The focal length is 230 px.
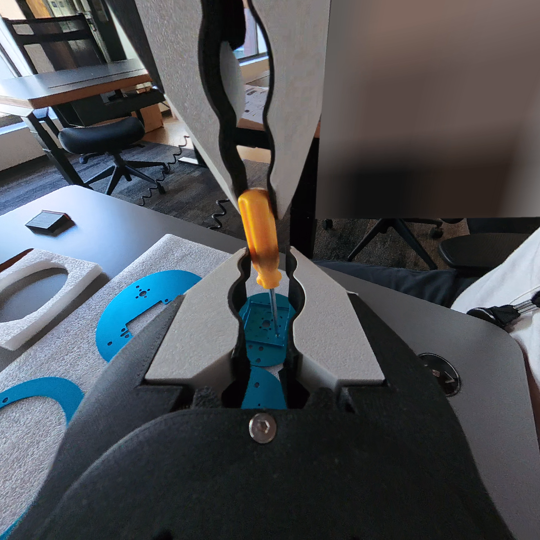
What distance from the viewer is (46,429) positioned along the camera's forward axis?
0.178m

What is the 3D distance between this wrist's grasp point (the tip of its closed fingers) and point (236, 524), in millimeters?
128

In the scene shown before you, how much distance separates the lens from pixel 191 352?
0.071m

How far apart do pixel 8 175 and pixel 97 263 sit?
10.102 feet

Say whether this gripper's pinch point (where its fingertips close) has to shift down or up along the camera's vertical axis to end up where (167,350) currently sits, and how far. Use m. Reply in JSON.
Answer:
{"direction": "down", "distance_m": 0.040}

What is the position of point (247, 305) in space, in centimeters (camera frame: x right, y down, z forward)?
(-2.4, 3.8, 24.2)

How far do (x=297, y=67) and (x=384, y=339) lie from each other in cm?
9.7

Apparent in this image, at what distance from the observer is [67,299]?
10.33 inches

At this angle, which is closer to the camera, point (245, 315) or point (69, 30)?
point (245, 315)

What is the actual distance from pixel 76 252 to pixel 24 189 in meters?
2.560

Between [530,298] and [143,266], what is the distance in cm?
41.0

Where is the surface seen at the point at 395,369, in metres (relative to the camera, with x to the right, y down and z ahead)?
(0.036, 0.029, 0.066)

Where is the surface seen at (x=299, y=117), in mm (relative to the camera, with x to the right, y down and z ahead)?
(11, -59, 88)

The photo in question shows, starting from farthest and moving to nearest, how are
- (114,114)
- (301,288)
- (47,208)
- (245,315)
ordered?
(114,114) → (47,208) → (245,315) → (301,288)

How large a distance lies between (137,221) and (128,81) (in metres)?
1.183

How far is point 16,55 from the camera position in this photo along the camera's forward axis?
2.150 meters

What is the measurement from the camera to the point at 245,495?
1.62 inches

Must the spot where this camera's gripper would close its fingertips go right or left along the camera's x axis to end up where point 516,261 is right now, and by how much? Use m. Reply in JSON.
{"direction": "right", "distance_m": 0.272}

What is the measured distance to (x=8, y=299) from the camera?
0.901 ft

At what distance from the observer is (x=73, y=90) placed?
0.935 m

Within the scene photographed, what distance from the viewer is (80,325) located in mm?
241

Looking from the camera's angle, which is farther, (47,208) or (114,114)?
(114,114)

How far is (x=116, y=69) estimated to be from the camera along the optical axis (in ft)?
4.342

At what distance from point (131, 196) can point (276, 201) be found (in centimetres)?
214.9

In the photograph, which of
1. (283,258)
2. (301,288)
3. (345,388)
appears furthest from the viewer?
(283,258)

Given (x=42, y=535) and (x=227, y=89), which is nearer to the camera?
(x=42, y=535)

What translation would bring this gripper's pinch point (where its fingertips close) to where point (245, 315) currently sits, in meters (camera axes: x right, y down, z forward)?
(-0.025, 0.062, 0.082)
